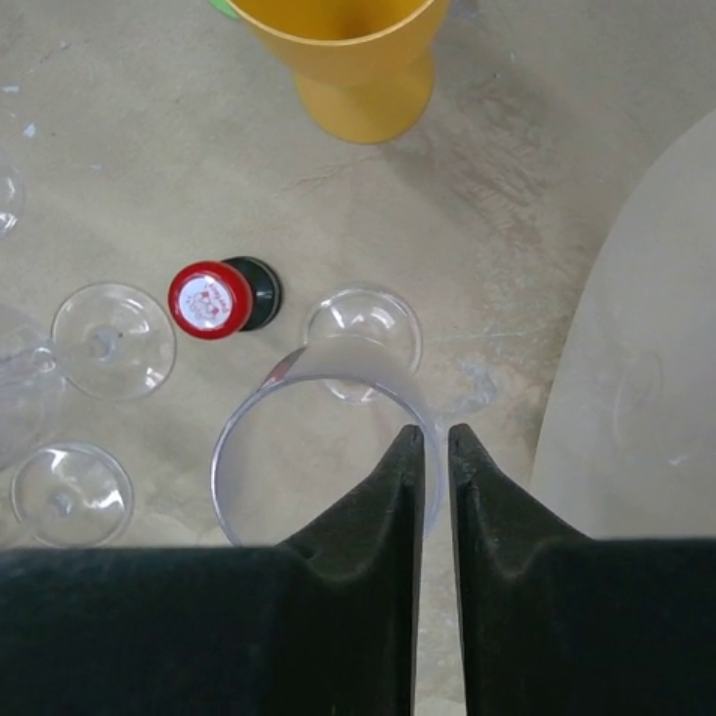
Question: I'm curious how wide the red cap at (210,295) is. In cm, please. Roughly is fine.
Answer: 4 centimeters

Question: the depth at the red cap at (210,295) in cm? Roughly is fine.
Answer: 26 centimeters

